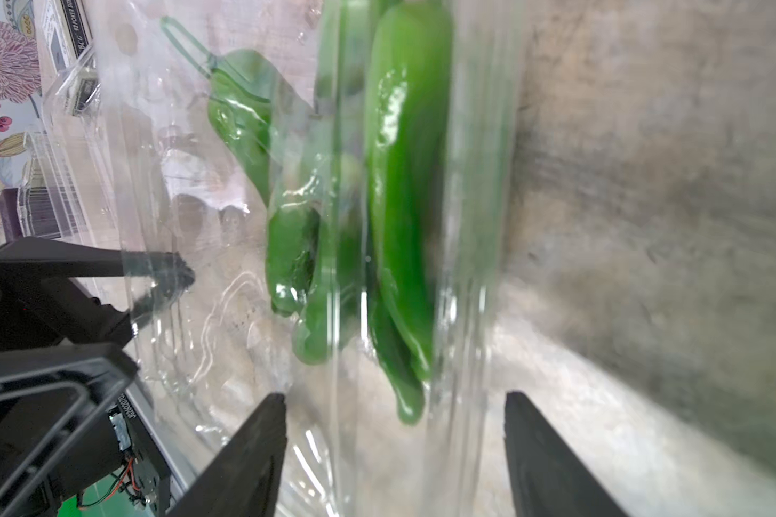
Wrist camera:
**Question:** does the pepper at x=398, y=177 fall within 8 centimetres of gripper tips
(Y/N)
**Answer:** Y

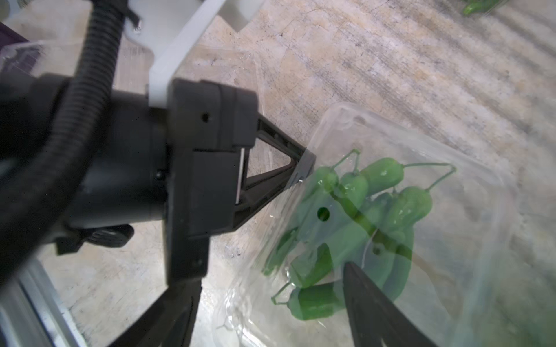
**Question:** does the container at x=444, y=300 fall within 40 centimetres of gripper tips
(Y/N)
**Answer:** Y

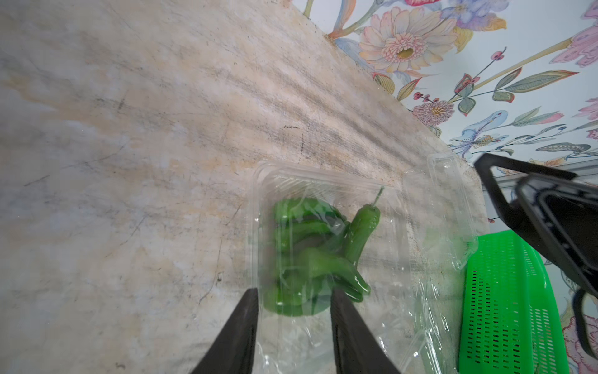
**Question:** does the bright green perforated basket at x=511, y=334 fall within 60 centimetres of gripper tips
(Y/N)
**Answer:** Y

